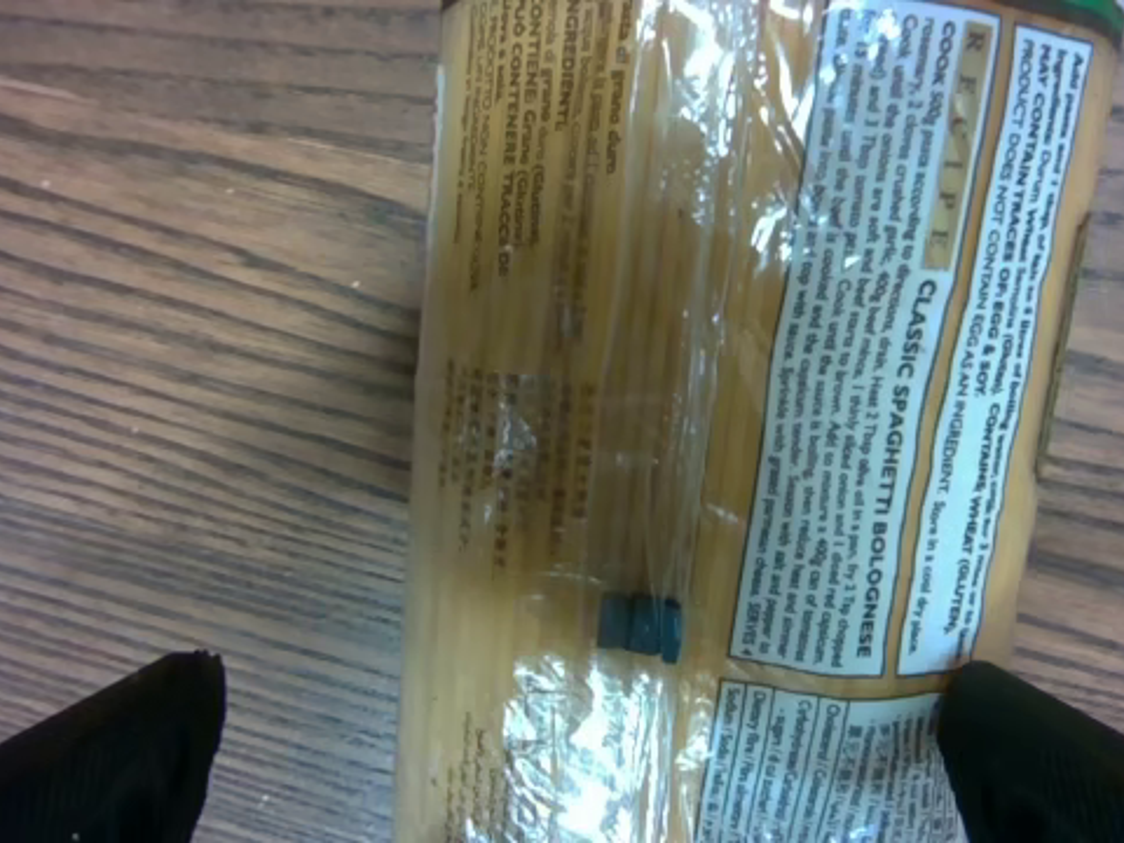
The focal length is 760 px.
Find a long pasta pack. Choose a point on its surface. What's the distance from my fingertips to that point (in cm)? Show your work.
Where the fingertips would meet: pixel (579, 697), depth: about 9.5 cm
Long pasta pack: pixel (762, 188), depth: about 8.0 cm
Ahead = object depth - fingertip depth = 8.0 - 9.5 = -1.5 cm
Right of the fingertips: about 1.9 cm
Down from the fingertips: about -5.9 cm
Total distance = sqrt(ahead^2 + right^2 + down^2) = sqrt((-1.5)^2 + 1.9^2 + (-5.9)^2) = 6.4 cm
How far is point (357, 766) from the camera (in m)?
0.14
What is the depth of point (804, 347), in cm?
8.4
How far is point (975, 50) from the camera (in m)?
0.08
